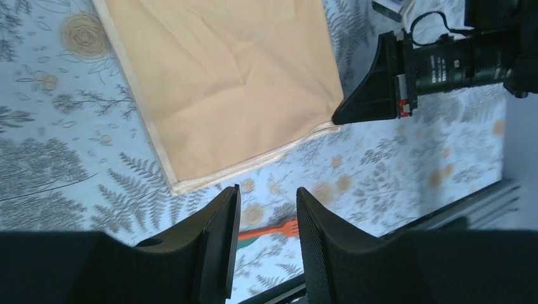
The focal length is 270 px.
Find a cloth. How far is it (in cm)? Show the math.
Pixel: (228, 63)
Edge pixels: (135, 99), (327, 26)
Size in pixels = √((327 - 135)² + (99 - 26)²) = 205 px
Actual size ≈ 24.3 cm
Depth = focal length · actual size / size in pixels = 270 · 24.3 / 205 = 32.0 cm
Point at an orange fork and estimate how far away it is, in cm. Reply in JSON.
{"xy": [288, 228], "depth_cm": 35.9}
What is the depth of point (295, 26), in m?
0.33
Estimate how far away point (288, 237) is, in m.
0.38
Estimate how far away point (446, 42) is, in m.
0.30
